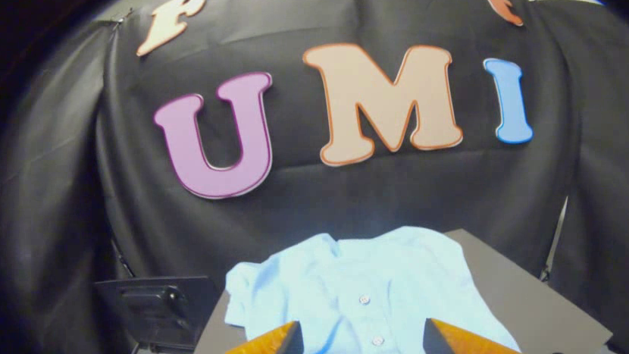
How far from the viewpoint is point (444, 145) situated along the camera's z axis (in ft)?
1.738

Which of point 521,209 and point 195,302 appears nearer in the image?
point 195,302

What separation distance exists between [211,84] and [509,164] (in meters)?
0.800

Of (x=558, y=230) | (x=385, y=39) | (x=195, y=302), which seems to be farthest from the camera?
(x=558, y=230)

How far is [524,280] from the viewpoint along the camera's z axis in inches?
7.00

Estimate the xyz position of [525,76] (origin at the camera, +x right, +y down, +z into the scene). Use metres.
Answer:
(0.604, -0.419, 0.503)

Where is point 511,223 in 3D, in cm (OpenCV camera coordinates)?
(58.2, 13.5, 56.0)

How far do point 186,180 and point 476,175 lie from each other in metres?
0.733

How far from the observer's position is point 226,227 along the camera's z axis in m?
0.581

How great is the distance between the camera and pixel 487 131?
529 millimetres

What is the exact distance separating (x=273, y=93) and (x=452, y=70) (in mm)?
426

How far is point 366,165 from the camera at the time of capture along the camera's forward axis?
0.537 m

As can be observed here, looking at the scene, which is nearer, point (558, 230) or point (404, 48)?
point (404, 48)

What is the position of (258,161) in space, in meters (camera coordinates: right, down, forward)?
(-0.125, -0.042, 0.543)

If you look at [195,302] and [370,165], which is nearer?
[195,302]

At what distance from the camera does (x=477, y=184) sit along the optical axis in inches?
21.53

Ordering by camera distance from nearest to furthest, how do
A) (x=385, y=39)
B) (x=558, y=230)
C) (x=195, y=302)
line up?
(x=195, y=302)
(x=385, y=39)
(x=558, y=230)

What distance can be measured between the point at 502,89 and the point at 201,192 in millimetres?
852

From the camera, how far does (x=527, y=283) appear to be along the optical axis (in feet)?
0.564

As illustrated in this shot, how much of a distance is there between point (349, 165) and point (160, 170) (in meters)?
0.484

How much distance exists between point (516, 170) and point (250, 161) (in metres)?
0.708

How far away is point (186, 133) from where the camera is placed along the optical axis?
0.536 meters

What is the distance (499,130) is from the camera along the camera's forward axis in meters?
0.532
